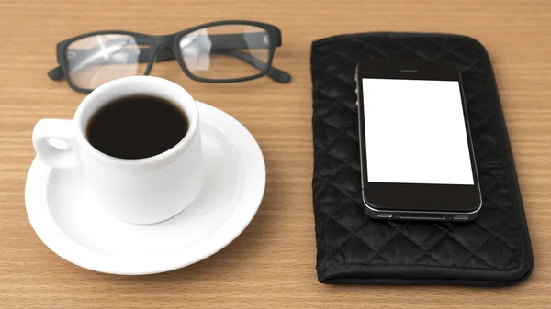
Input: Width of the white coffee cup please.
a: 7.0 centimetres
b: 12.0 centimetres
Output: a: 7.0 centimetres
Input: I'm trying to figure out if the eyeglasses or the white saucer is closer to the camera. Which?
a: the eyeglasses
b: the white saucer
Output: b: the white saucer
Input: width of the black quilted wallet?
a: 11.0 centimetres
b: 23.8 centimetres
c: 51.3 centimetres
d: 5.1 centimetres
Output: a: 11.0 centimetres
Input: need width of the white saucer
a: 5.6 centimetres
b: 11.8 centimetres
Output: b: 11.8 centimetres
Input: What's the overall length of the eyeglasses?
a: 13.5 centimetres
b: 111.3 centimetres
c: 27.3 centimetres
d: 55.1 centimetres
Output: a: 13.5 centimetres
